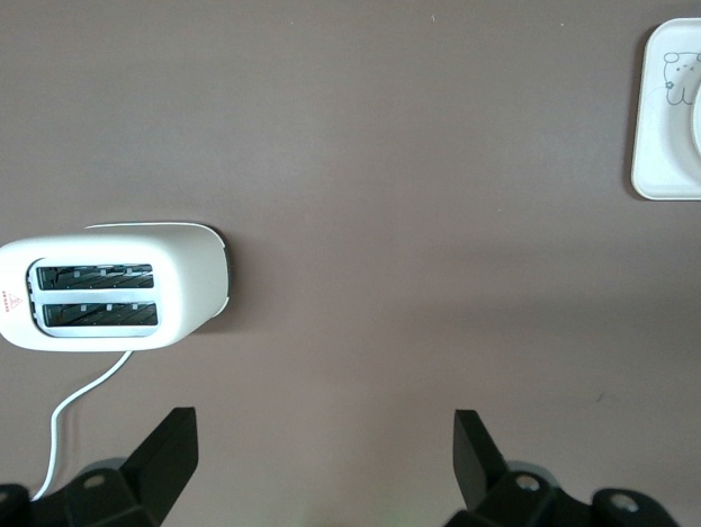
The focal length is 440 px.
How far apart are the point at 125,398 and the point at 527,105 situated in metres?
0.711

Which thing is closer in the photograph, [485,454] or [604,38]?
[485,454]

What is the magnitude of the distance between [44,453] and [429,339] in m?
0.624

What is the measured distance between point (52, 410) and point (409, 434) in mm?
547

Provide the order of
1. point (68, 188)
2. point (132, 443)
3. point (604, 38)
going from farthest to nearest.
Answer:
point (132, 443), point (68, 188), point (604, 38)

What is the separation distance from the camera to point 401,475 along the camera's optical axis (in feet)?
2.162

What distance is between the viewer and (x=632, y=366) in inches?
24.37

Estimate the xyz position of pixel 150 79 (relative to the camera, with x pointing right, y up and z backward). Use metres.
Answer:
(-0.267, 0.245, -0.582)

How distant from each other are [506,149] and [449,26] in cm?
17.3

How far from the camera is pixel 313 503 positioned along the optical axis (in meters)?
0.672

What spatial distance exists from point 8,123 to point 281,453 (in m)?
0.607

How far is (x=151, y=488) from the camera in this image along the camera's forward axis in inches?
4.62

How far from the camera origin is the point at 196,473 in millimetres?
672

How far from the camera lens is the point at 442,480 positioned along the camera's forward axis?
2.158ft

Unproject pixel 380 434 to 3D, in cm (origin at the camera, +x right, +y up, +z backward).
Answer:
(4.5, -25.7, -65.0)

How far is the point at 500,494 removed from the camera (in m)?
0.101

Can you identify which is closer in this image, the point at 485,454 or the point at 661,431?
the point at 485,454

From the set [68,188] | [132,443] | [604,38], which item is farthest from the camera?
[132,443]

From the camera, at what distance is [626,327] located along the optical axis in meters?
0.611

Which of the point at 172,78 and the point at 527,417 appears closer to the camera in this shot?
the point at 172,78

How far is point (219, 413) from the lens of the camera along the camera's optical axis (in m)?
0.654

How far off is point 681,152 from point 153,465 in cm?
69.2

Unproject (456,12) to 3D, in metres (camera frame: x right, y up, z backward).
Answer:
(0.135, 0.319, -0.556)
